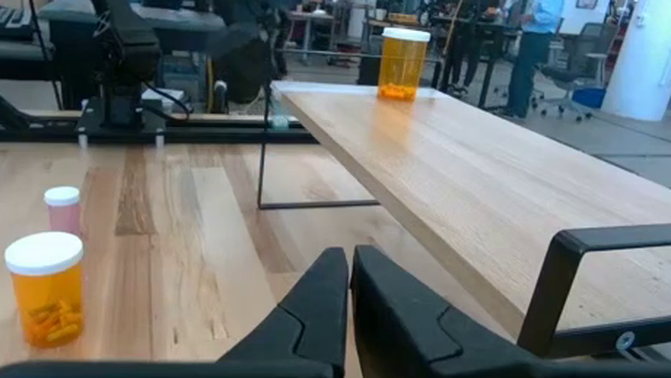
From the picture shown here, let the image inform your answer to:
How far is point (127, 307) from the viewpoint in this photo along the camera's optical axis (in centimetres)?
35.4

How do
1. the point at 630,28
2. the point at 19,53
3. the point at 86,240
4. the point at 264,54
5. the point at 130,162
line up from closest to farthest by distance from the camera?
the point at 86,240 < the point at 264,54 < the point at 130,162 < the point at 19,53 < the point at 630,28

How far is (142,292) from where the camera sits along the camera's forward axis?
0.374 meters

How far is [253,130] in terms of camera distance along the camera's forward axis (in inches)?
30.74

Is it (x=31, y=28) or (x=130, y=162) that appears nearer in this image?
(x=130, y=162)

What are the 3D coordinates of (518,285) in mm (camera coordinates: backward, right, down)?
(-176, 66, 35)

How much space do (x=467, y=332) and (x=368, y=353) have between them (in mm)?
26

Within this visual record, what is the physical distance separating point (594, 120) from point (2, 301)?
188.87 inches

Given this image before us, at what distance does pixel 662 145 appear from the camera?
379.1cm

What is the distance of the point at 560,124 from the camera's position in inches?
158.65

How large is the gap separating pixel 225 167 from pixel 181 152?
81mm

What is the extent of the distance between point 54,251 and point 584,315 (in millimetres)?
295

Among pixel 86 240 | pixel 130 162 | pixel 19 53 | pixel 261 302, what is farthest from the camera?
pixel 19 53

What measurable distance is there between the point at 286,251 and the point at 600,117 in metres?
4.770

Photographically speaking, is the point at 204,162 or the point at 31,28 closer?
the point at 204,162

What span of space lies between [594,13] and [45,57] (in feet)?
14.635

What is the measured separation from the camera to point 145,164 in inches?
24.62

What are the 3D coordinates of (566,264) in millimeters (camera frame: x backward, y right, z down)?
(-148, 70, 23)

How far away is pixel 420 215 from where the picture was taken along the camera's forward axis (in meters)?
0.224

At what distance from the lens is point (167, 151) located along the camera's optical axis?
0.685 m

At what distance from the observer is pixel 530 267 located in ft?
0.622

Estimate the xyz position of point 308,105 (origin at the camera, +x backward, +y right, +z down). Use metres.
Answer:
(-0.408, -0.024, -0.072)

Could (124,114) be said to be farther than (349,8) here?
No
